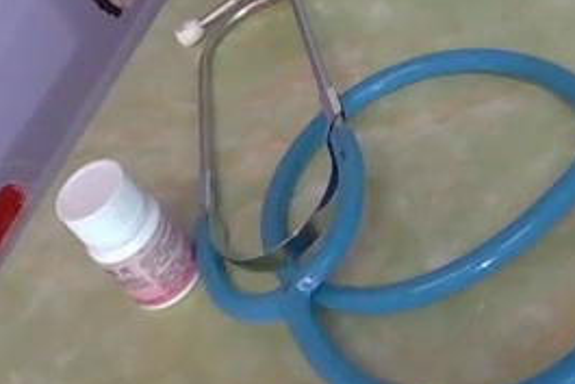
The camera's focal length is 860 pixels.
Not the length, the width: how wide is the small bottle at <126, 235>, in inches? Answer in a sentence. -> Width-wise, the small bottle at <126, 235> comes in at 1.1 in.
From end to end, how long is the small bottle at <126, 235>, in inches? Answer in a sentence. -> The longest visible dimension of the small bottle at <126, 235> is 2.2 in.
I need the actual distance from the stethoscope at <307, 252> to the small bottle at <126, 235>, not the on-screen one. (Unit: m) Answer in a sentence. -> distance from the stethoscope at <307, 252> to the small bottle at <126, 235> is roughly 0.057 m
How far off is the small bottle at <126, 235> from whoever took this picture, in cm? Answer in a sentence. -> From the viewpoint of this photo, the small bottle at <126, 235> is 27.1 cm away.
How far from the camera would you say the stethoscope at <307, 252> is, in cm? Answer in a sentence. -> The distance from the camera to the stethoscope at <307, 252> is 26.7 cm.
